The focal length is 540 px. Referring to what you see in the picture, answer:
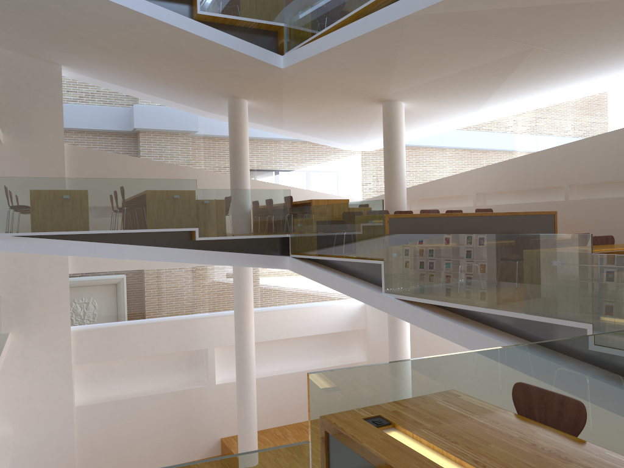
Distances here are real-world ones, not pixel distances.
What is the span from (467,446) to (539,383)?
3.82 ft

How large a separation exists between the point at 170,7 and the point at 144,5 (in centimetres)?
54

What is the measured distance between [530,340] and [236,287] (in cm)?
730

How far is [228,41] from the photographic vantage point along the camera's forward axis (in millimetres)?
8766

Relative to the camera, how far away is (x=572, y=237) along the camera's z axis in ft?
15.5

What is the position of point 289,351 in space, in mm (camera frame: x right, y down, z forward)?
(-599, 3161, 14563)

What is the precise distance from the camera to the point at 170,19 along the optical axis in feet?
27.4

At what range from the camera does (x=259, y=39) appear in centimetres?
928

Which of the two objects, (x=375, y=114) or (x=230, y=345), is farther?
(x=230, y=345)

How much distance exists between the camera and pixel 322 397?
8.24 feet

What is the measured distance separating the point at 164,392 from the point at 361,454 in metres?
11.7

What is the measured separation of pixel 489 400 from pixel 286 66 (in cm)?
734

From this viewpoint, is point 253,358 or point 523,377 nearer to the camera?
point 523,377

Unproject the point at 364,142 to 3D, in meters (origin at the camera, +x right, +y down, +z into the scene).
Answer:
(1.39, -2.46, 14.47)

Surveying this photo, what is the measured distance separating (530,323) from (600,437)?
7.61 feet

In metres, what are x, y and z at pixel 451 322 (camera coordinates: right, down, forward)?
(1.54, 0.98, 5.97)

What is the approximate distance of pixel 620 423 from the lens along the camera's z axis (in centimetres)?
322

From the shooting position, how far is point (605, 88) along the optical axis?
857 cm

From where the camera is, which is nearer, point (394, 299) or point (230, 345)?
point (394, 299)

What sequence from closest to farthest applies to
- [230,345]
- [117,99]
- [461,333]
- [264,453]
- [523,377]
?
[264,453] → [523,377] → [461,333] → [117,99] → [230,345]

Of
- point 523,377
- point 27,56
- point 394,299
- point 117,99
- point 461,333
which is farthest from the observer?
point 117,99

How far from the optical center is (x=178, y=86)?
455 inches

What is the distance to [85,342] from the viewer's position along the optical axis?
12.0 metres
